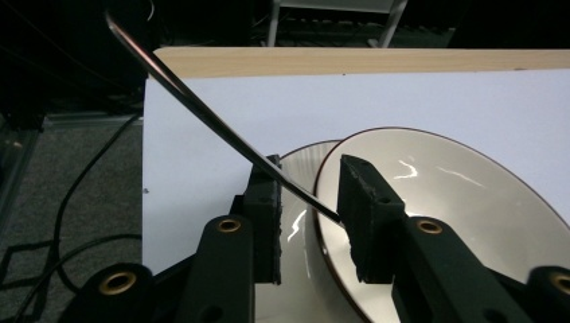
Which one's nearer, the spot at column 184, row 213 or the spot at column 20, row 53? The spot at column 184, row 213.
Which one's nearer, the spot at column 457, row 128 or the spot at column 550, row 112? The spot at column 457, row 128.
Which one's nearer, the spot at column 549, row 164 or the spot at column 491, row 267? The spot at column 491, row 267.
